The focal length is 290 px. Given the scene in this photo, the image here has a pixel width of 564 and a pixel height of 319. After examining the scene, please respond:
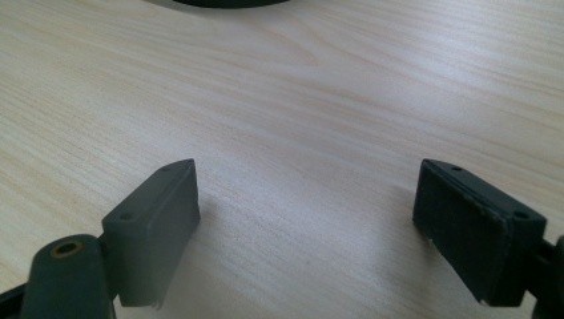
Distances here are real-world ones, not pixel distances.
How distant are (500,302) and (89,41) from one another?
0.632 feet

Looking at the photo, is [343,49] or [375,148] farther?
[343,49]

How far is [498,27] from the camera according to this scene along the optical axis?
0.150 meters

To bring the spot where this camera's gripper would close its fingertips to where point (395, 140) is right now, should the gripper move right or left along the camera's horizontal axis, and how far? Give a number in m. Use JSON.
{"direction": "right", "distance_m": 0.038}

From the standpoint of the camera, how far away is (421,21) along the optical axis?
0.501 ft

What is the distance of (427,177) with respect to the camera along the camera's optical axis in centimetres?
8.2

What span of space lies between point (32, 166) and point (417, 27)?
0.617 ft

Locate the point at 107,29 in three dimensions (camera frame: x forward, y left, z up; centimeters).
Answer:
(15.2, 9.2, 6.8)

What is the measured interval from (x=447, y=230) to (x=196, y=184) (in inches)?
2.79

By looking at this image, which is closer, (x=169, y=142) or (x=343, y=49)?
(x=169, y=142)

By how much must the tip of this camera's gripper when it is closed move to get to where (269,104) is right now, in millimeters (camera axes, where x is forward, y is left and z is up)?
(15, 14, 31)

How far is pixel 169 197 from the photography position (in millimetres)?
70

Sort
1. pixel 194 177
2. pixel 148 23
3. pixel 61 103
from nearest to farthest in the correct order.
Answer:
pixel 194 177
pixel 61 103
pixel 148 23

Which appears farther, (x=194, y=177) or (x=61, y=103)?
(x=61, y=103)

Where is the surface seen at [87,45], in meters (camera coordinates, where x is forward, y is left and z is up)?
(0.146, 0.099, 0.058)

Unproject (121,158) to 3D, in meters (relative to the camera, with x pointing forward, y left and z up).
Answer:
(0.115, 0.064, 0.000)

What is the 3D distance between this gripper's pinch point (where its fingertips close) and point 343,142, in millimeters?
22

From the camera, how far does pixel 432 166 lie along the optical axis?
0.081 metres

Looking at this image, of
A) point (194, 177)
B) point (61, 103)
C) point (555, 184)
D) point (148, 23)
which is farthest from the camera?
point (148, 23)

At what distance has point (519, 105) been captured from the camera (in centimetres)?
12.6

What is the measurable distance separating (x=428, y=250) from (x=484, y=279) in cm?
3.4

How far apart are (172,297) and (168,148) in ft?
0.184

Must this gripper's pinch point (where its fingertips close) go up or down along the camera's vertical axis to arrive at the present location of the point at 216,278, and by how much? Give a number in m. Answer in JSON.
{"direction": "down", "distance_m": 0.032}

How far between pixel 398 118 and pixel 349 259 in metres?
0.064

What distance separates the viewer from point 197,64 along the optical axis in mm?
139

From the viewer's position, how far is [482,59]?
0.139 meters

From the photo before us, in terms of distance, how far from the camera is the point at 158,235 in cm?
6.4
